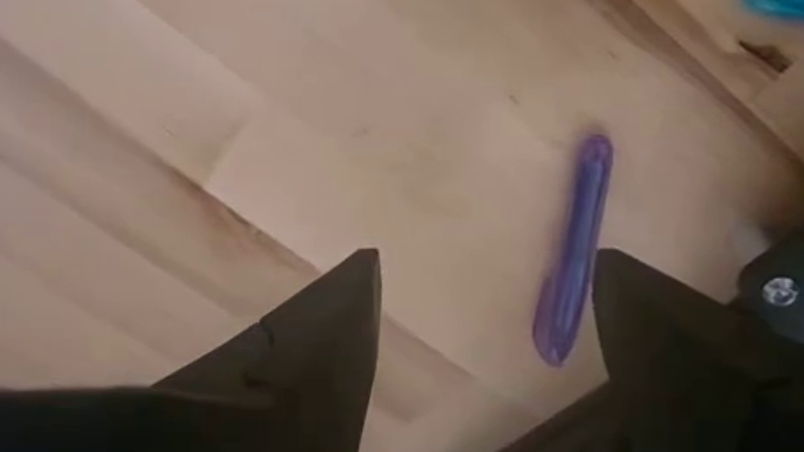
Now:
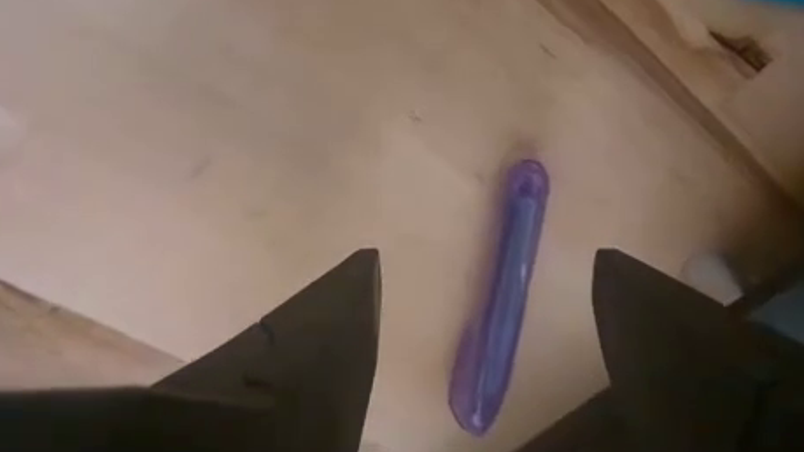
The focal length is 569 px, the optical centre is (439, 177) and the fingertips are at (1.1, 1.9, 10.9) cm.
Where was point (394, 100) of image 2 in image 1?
[497, 88]
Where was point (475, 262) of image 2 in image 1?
[556, 214]
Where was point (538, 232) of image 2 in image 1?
[605, 194]
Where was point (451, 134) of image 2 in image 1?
[539, 113]
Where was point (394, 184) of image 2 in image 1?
[497, 149]
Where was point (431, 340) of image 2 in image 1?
[520, 279]
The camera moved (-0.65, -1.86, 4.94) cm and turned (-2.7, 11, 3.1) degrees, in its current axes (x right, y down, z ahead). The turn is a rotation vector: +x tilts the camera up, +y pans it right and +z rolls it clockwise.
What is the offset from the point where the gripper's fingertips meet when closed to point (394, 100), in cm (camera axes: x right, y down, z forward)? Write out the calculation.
Same point in image 1: (497, 88)
Lens distortion: small
Corrected for the turn = (497, 88) rotated by (2.7, -11, -3.1) degrees = (382, 60)
Disparity in y = 60 - 100 = -40 px
Pixels from centre = 60 - 177 = -117 px
Depth = (focal length × move down - pixels from centre × move ahead) / disparity = (569 × (-1.86) - (-117) × 4.94) / (-40) = (-1058.34 - (-577.98)) / (-40) = -480.36 / (-40) = 12.0 cm
Right of the camera = (x - centre x) × depth / focal length = (394 - 439) × 12.0 / 569 = -0.9 cm
Down from the camera = (y - centre y) × depth / focal length = (100 - 177) × 12.0 / 569 = -1.6 cm
Offset = (right, down, depth) - fingertips = (-0.9, -1.6, 12.0) - (1.1, 1.9, 10.9) = (-2.0, -3.5, 1.1) cm
Is that point where the fingertips would close? no
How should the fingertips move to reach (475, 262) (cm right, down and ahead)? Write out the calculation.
Same point in image 1: (556, 214)
Lens distortion: small
Corrected for the turn = (556, 214) rotated by (2.7, -11, -3.1) degrees = (446, 183)
Disparity in y = 183 - 262 = -79 px
Pixels from centre = 183 - 177 = 6 px
Depth = (focal length × move down - pixels from centre × move ahead) / disparity = (569 × (-1.86) - 6 × 4.94) / (-79) = (-1058.34 - 29.64) / (-79) = -1087.98 / (-79) = 13.8 cm
Right of the camera = (x - centre x) × depth / focal length = (475 - 439) × 13.8 / 569 = 0.9 cm
Down from the camera = (y - centre y) × depth / focal length = (262 - 177) × 13.8 / 569 = 2.1 cm
Offset = (right, down, depth) - fingertips = (0.9, 2.1, 13.8) - (1.1, 1.9, 10.9) = (-0.2, 0.2, 2.9) cm
Is that point where the fingertips would close? no
